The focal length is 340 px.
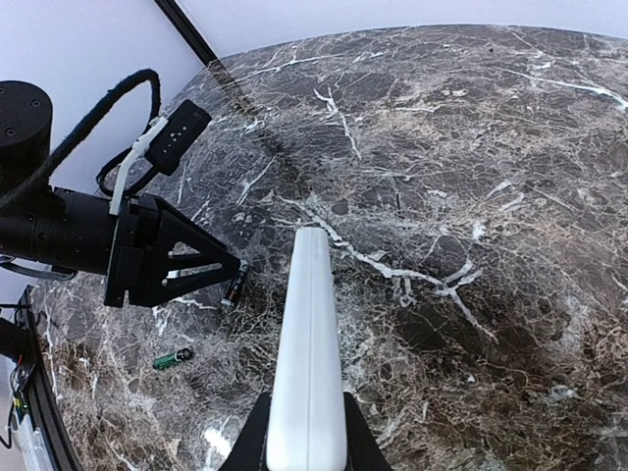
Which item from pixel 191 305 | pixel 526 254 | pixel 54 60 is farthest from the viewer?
pixel 54 60

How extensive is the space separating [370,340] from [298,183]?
17.1 centimetres

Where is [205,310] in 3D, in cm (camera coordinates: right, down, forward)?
(-8.8, 6.6, 28.6)

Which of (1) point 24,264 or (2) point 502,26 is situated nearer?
(2) point 502,26

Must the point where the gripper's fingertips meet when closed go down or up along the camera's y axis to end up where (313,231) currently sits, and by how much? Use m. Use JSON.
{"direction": "up", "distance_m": 0.055}

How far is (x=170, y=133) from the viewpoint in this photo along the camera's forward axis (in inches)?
8.27

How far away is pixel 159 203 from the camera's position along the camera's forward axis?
243mm

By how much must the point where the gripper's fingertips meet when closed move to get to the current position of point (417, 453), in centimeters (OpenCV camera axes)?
(6.2, 6.9, 6.0)

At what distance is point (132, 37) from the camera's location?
0.643m

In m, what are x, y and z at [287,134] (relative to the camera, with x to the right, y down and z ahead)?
(-0.021, -0.119, 0.381)

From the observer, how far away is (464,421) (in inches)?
5.99

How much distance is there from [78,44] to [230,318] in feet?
2.387

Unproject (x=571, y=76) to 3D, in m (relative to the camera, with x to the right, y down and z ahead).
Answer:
(0.267, -0.160, 0.236)

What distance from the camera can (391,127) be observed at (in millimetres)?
309

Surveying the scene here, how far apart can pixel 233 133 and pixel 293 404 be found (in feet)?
1.418

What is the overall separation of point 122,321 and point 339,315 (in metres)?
0.261

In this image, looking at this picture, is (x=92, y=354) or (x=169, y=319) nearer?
(x=169, y=319)

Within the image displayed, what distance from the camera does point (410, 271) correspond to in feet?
0.721

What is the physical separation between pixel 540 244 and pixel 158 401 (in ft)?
1.059

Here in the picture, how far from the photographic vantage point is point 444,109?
28.9 centimetres

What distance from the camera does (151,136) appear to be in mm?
202

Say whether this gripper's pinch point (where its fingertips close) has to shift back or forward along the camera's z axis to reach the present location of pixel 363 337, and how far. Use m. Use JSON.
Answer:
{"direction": "forward", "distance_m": 0.117}

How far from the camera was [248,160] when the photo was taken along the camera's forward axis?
1.273ft

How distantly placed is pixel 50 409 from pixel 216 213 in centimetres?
35.4

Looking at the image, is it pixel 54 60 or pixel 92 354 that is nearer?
pixel 92 354

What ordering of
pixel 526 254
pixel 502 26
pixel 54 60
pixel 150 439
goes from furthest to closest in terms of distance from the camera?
pixel 54 60 > pixel 502 26 > pixel 150 439 > pixel 526 254

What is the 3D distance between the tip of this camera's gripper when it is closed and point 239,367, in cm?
16.0
